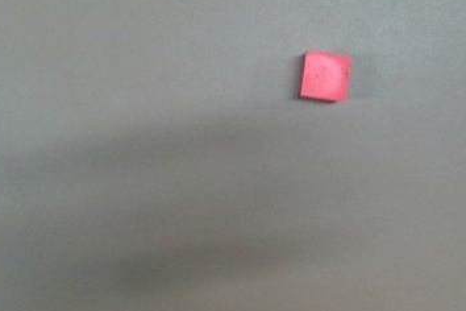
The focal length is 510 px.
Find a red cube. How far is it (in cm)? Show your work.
Location: (327, 70)
Opposite edges: (322, 99), (328, 53)
Span in pixels = √((328 − 322)² + (99 − 53)²) = 46 px
Actual span ≈ 3.5 cm
Distance = focal length × actual span / span in pixels = 510 × 3.5 / 46 = 38.8 cm
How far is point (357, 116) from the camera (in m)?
0.439
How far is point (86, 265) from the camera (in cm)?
46.1
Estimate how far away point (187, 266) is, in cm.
46.6
